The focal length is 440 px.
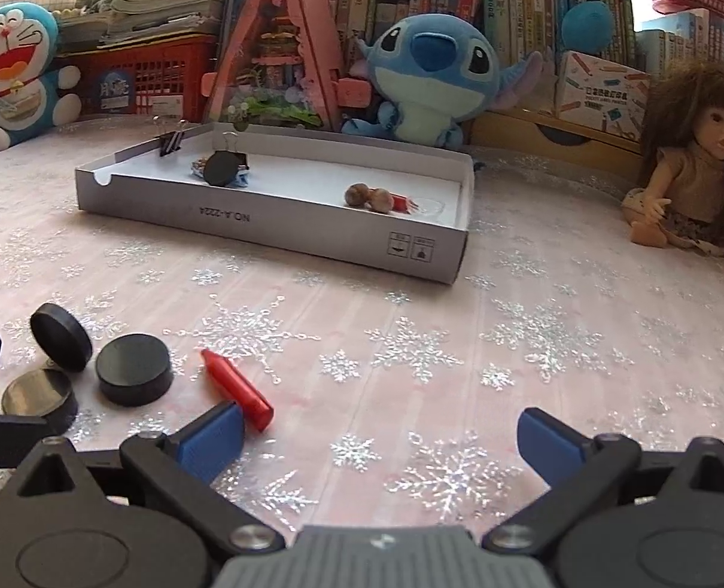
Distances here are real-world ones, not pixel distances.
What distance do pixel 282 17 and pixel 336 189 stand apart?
9.66 inches

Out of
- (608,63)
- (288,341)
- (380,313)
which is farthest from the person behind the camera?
(608,63)

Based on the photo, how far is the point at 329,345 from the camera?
209mm

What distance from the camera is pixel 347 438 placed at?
163 millimetres

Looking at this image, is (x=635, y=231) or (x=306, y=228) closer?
(x=306, y=228)

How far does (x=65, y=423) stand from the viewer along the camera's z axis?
5.56 inches

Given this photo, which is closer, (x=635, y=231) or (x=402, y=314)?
(x=402, y=314)

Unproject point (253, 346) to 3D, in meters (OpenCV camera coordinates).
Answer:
(-0.050, 0.024, 0.201)

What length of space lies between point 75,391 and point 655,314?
0.348m

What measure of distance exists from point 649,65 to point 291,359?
23.96 inches

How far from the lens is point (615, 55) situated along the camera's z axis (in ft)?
1.603

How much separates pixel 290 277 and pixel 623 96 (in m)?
0.502

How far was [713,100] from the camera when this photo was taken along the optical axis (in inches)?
13.20

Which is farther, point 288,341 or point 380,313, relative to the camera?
point 380,313

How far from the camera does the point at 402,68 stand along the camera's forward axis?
430mm

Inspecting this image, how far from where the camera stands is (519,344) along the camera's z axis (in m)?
0.225

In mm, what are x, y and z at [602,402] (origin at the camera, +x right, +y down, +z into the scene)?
(116, 52, 189)

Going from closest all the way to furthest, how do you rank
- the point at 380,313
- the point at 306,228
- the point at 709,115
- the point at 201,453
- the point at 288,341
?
the point at 201,453 < the point at 288,341 < the point at 380,313 < the point at 306,228 < the point at 709,115

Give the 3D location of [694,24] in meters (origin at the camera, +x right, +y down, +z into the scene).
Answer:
(0.443, -0.370, 0.392)

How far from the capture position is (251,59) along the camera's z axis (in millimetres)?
479

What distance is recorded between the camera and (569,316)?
253mm

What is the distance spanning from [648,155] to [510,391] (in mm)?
434

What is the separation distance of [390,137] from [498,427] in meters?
0.374
